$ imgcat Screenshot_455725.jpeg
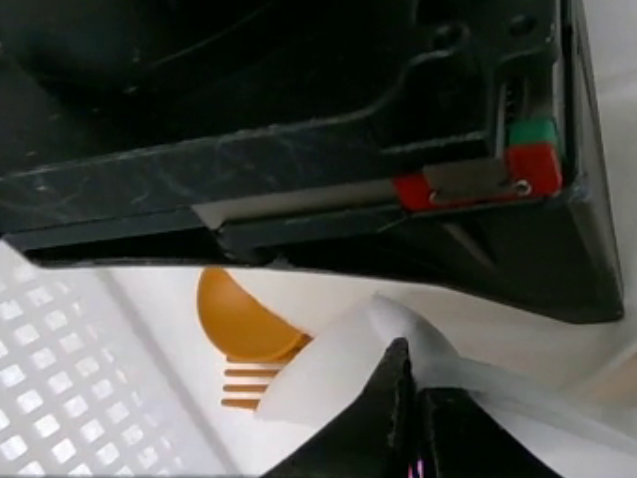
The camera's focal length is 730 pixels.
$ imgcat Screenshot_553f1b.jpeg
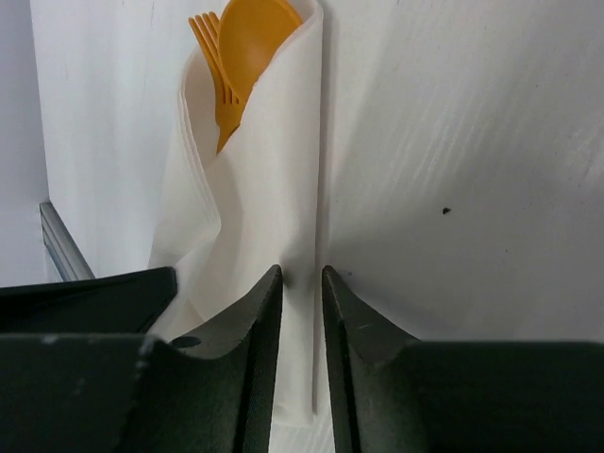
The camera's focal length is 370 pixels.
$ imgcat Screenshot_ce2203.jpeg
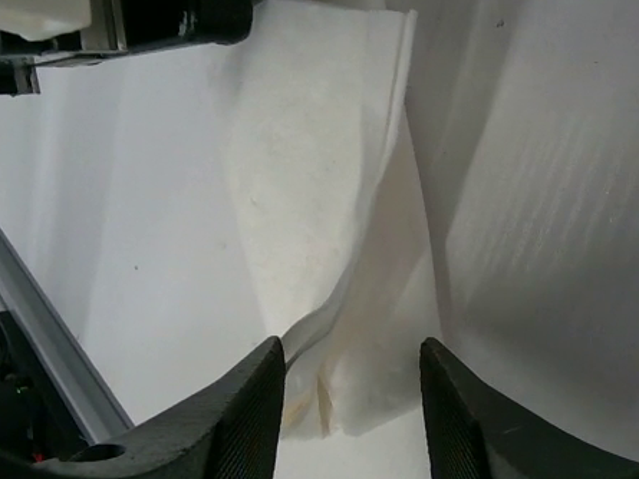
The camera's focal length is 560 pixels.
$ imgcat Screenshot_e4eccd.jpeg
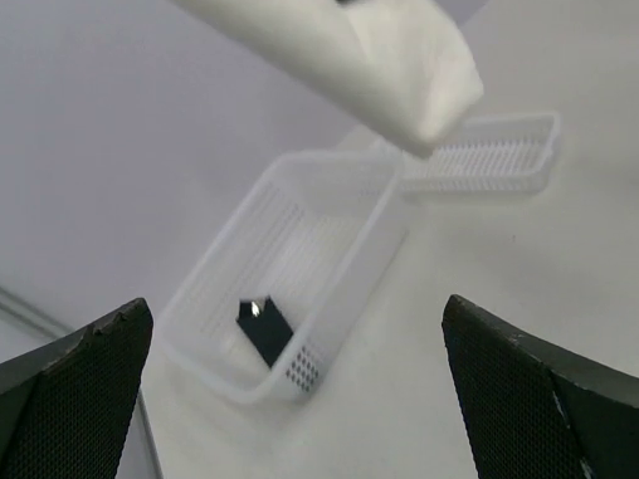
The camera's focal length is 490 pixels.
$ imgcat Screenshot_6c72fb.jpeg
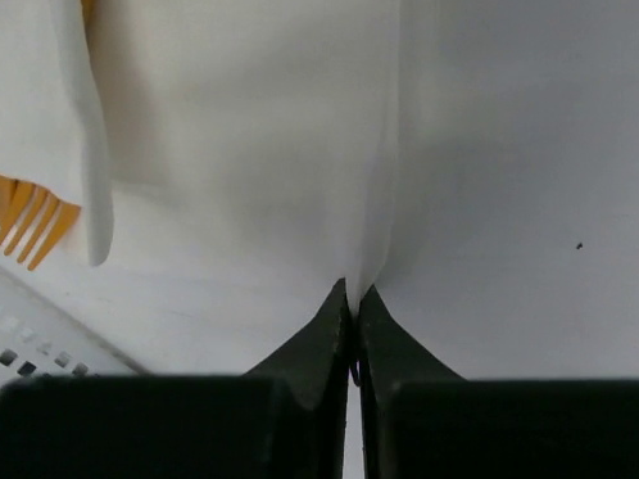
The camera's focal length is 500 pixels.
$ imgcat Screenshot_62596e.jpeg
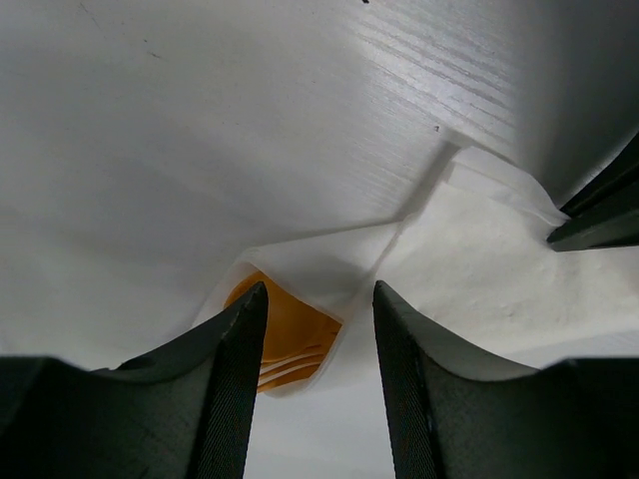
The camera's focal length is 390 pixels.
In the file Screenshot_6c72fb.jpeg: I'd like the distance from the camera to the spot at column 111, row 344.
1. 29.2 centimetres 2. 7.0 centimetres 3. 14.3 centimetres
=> 1.
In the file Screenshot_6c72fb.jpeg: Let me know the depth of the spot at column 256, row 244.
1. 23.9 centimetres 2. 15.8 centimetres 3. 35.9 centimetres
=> 2.
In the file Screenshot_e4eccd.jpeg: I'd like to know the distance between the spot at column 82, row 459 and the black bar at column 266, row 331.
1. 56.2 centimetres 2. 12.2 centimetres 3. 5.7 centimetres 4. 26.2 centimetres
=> 1.
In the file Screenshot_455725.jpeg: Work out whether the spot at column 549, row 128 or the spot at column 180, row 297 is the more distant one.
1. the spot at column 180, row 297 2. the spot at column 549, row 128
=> 1.
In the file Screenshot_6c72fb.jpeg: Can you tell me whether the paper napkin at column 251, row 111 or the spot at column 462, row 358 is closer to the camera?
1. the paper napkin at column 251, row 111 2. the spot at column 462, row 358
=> 1.
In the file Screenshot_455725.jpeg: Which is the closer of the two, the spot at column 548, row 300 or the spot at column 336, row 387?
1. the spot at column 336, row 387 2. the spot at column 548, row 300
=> 2.
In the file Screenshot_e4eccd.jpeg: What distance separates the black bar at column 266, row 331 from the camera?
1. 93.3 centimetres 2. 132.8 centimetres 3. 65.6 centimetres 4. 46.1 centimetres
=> 3.
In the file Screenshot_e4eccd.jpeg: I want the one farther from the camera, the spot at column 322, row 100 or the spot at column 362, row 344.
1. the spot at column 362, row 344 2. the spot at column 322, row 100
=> 2.
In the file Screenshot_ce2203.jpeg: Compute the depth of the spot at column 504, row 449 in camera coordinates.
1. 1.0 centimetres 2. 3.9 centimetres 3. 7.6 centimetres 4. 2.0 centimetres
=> 3.
